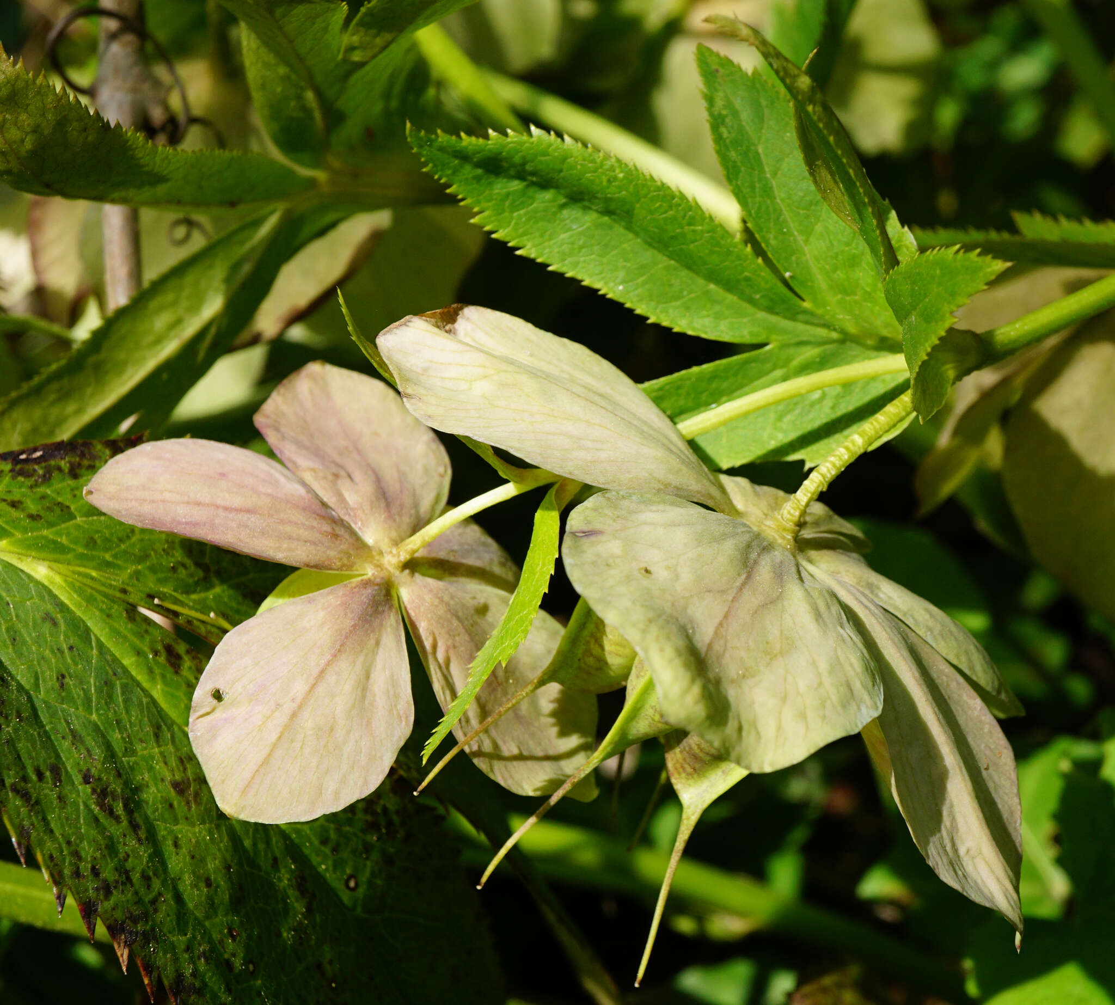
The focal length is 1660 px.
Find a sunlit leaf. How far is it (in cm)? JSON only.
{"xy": [624, 225], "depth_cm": 17.9}
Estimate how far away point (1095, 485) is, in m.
0.21
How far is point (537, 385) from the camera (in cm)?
15.2
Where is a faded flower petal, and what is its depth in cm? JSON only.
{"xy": [540, 400], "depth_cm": 15.1}
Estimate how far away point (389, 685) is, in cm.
15.3
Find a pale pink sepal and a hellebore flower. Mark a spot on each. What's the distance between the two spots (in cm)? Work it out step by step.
Pale pink sepal: pixel (225, 502), depth ≈ 15.9 cm
Hellebore flower: pixel (738, 592), depth ≈ 14.2 cm
Gap across the image ≈ 4.8 cm
Depth gap = 15.9 − 14.2 = 1.7 cm
Total distance = √(gap across the image² + depth gap²) = √(4.8² + 1.7²) = 5.1 cm
